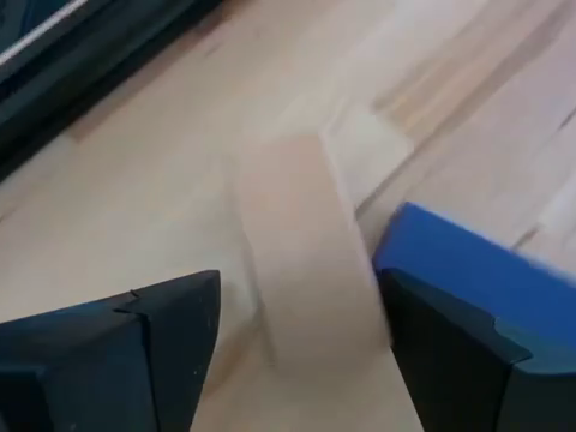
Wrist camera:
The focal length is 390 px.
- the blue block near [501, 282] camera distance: 0.111 metres
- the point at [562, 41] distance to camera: 0.150 metres
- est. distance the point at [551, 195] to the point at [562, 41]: 0.062 metres
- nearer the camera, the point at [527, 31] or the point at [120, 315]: The point at [120, 315]
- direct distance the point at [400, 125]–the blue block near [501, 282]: 0.061 metres
